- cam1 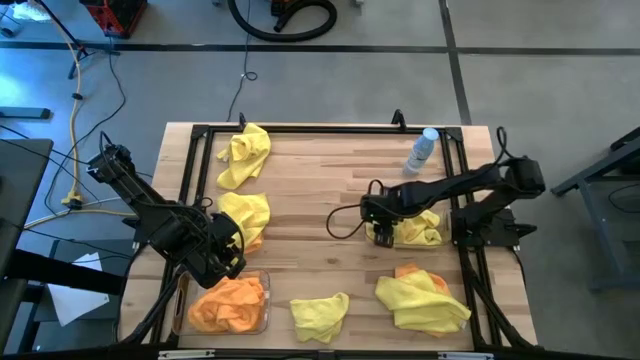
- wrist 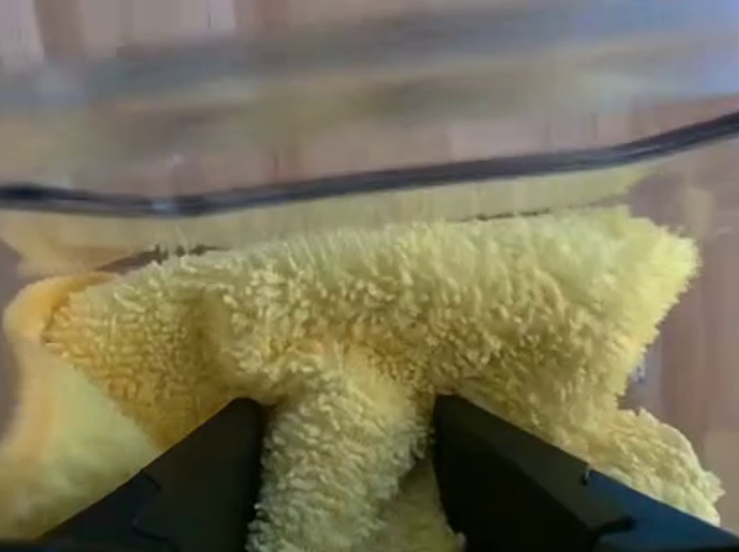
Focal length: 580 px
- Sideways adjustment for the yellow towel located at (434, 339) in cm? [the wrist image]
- 1.4 cm right
